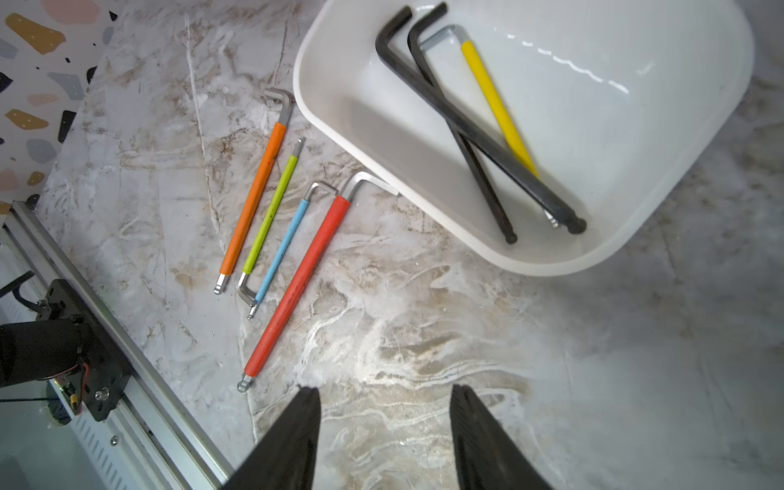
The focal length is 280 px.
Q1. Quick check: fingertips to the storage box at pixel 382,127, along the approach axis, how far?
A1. Looks like 20.7 cm.

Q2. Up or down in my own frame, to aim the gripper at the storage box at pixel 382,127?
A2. It's up in the gripper's frame.

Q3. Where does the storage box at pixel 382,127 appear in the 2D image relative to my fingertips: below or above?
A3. The storage box at pixel 382,127 appears above the fingertips in the 2D image.

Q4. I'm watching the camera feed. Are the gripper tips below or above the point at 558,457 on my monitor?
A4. In the picture, the gripper tips are above the point at 558,457.

